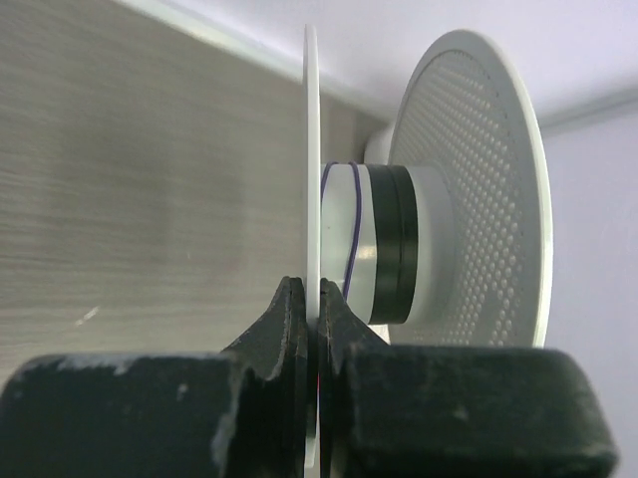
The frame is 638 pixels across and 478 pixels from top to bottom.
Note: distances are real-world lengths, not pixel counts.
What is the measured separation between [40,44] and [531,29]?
56.9 cm

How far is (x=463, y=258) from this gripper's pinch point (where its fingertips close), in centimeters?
6.7

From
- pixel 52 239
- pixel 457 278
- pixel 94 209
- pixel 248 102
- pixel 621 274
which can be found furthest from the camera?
pixel 621 274

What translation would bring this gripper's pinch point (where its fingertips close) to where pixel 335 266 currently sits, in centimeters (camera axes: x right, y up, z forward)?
(1.0, 0.7, 2.6)

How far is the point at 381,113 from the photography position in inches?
26.92

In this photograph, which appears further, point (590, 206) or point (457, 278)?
point (590, 206)

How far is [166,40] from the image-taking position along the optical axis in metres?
0.44

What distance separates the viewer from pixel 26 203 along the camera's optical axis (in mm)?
338

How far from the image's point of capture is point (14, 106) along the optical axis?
1.117 feet

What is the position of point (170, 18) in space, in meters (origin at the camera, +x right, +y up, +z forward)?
(-0.172, 0.257, 0.447)

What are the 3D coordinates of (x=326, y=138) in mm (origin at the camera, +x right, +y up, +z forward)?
(10, 153, 585)

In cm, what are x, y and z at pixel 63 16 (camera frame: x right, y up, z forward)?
(-24.8, 21.7, 37.4)

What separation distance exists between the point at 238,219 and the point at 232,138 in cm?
10.0

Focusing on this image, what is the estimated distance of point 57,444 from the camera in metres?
0.03

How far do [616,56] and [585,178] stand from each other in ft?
0.69

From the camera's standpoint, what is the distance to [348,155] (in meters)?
0.61

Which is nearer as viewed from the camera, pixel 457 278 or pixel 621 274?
pixel 457 278

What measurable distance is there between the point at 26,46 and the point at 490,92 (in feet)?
1.34

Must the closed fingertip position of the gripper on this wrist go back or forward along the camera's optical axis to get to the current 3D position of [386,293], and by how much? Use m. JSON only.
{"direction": "forward", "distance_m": 0.035}

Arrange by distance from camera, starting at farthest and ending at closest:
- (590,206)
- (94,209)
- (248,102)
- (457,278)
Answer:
(590,206) > (248,102) > (94,209) > (457,278)

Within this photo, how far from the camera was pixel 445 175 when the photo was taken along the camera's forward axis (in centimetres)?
18.4

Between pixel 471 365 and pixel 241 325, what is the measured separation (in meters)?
0.45

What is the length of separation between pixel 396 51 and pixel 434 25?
0.07 m

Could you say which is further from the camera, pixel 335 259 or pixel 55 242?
pixel 55 242

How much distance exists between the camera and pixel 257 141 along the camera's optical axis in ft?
1.66

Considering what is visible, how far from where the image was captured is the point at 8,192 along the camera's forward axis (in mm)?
331

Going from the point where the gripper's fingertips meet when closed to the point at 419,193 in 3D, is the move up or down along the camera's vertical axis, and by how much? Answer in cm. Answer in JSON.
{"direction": "up", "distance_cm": 4.1}
